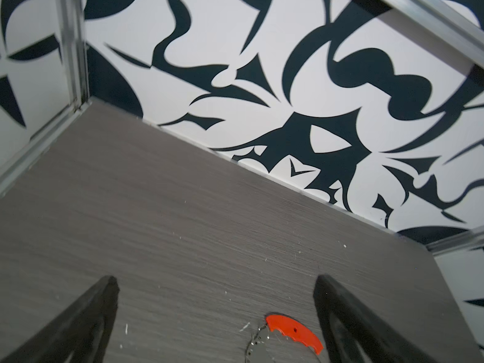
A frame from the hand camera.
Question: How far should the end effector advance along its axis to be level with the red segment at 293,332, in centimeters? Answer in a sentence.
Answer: For the fingertips to be even with the red segment at 293,332, the arm must advance 14.5 centimeters.

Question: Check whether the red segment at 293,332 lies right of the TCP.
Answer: yes

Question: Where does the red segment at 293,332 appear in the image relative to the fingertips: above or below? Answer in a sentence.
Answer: In the image, the red segment at 293,332 is below the fingertips.

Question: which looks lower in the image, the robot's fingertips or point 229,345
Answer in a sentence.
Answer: Point 229,345 is lower in the image.

